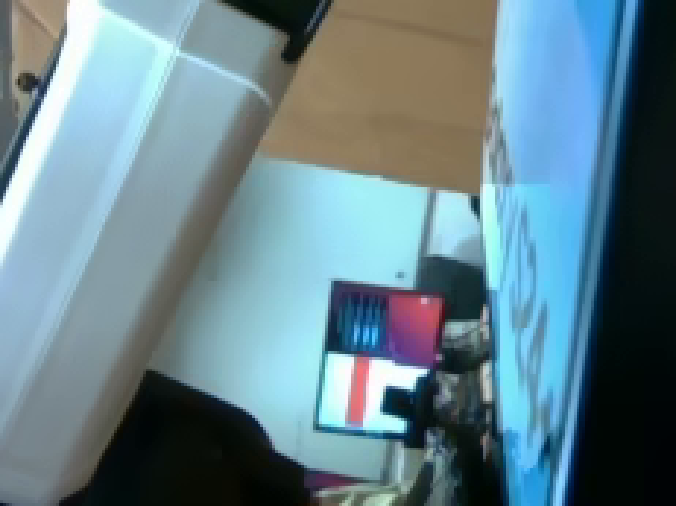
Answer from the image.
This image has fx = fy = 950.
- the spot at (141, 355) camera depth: 309 millimetres.
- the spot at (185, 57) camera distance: 262 millimetres.
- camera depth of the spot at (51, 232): 290 millimetres.
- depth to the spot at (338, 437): 2671 millimetres.
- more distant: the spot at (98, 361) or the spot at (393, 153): The spot at (393, 153).
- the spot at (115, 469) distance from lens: 353 millimetres.
